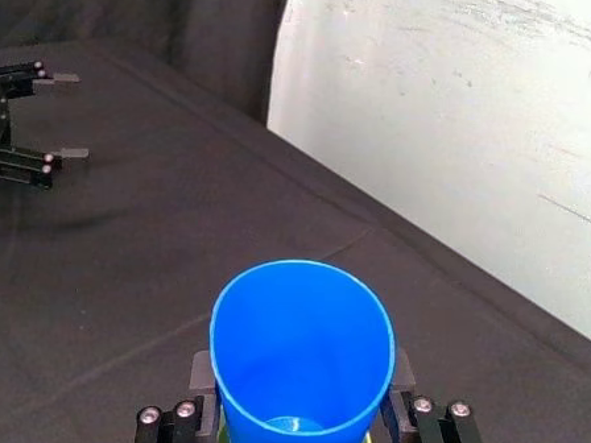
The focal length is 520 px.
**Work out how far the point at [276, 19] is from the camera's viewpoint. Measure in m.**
0.831

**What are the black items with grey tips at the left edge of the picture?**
The fingers of another gripper

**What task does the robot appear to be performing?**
The robot appears to be gripping or handling a cup.

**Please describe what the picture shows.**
A blue cup is positioned between the black fingers of a gripper above a dark cloth-covered surface, with a scuffed white panel behind it and part of another gripper at the left.

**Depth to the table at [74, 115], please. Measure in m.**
0.590

